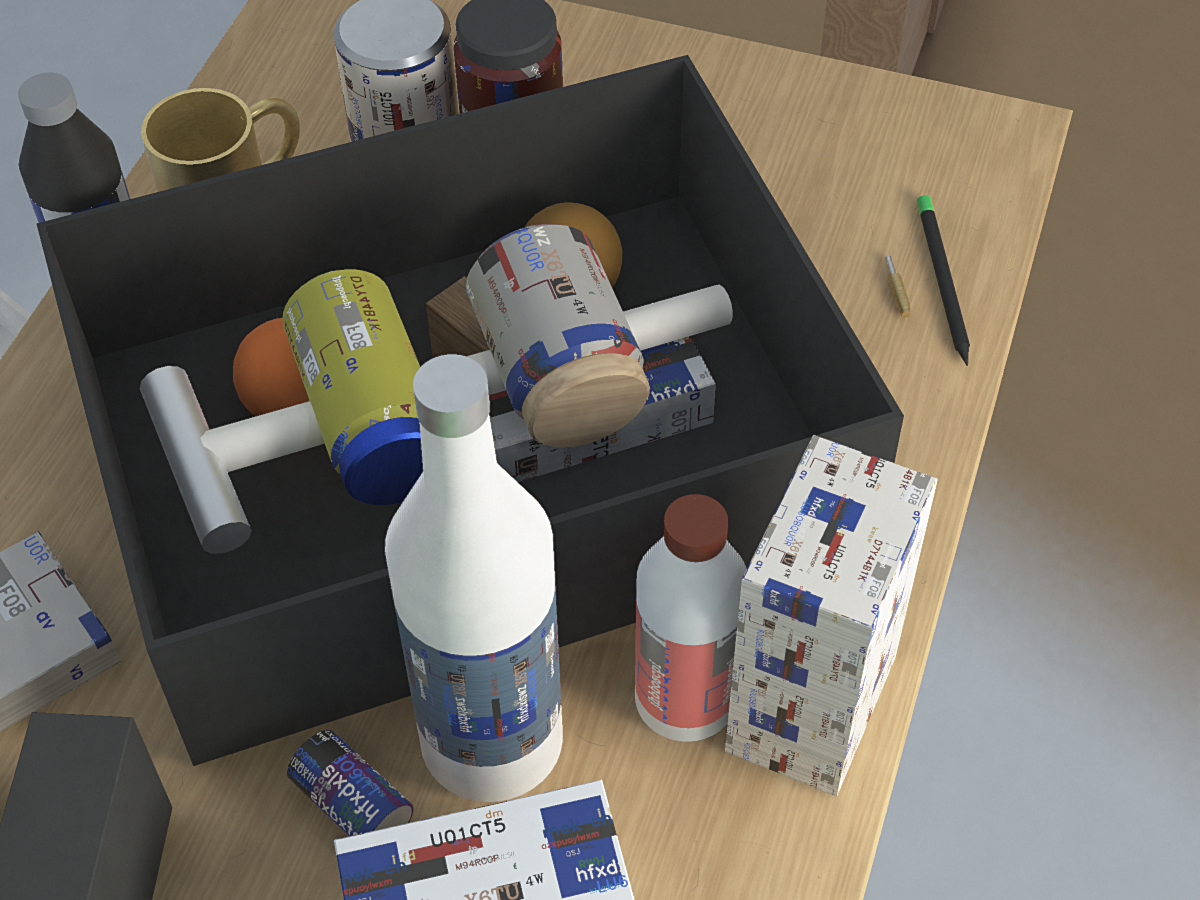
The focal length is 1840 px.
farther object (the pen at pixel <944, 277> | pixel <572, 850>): The pen at pixel <944, 277>.
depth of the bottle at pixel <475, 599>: 0.806 m.
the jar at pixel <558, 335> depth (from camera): 0.990 m.
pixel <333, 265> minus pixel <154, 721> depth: 0.162 m.
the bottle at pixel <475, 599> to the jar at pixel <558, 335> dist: 0.226 m.
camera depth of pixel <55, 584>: 1.007 m.
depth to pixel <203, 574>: 1.041 m.
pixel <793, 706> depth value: 0.906 m.
